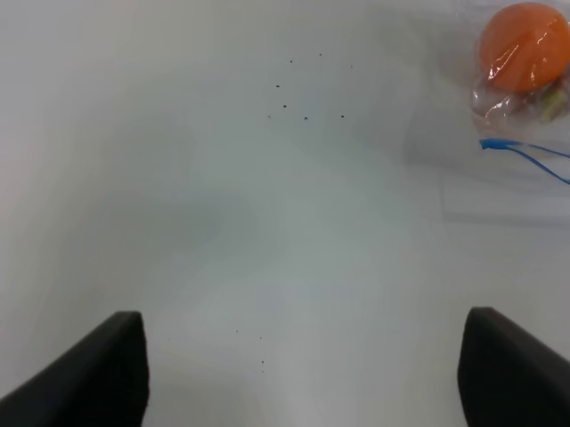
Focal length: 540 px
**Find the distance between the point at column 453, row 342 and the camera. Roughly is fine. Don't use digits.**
thirty-eight centimetres

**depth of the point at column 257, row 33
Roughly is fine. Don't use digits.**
fifty centimetres

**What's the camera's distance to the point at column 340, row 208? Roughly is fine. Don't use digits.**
forty-three centimetres

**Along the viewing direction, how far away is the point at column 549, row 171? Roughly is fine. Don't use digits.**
forty-five centimetres

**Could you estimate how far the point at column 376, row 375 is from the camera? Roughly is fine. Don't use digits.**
thirty-six centimetres

